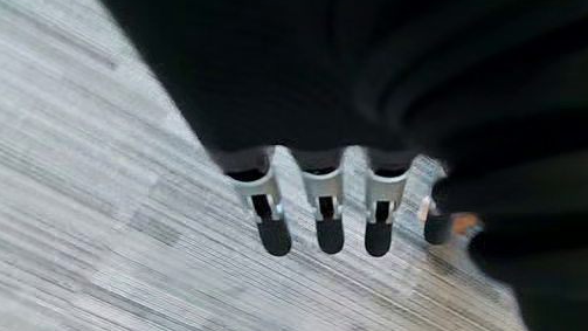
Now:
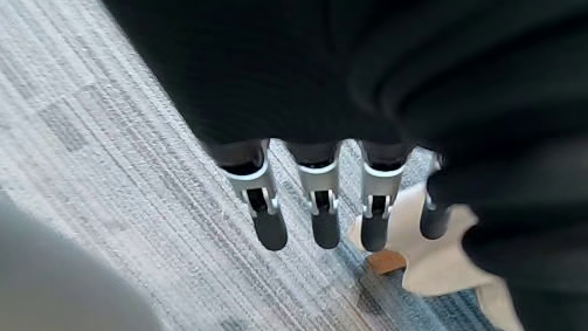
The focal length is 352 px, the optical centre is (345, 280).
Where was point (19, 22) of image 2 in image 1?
[66, 151]
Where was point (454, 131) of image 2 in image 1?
on the gripper
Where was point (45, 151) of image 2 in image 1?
[150, 255]
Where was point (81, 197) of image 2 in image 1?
[197, 279]
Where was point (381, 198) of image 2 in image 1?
on the gripper
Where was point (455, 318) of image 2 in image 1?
hidden
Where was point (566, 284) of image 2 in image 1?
on the gripper
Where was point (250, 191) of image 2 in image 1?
on the gripper
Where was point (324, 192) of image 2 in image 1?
on the gripper
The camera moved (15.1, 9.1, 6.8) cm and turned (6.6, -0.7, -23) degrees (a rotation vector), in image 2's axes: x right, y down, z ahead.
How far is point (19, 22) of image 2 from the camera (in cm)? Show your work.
Match in image 1: (66, 151)
Lens distortion: too large to triangulate
Depth by eye ≈ 49.6 cm
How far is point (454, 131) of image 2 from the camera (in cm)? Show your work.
Match in image 1: it moves with the camera, so can't triangulate
Depth by eye ≈ 6.1 cm
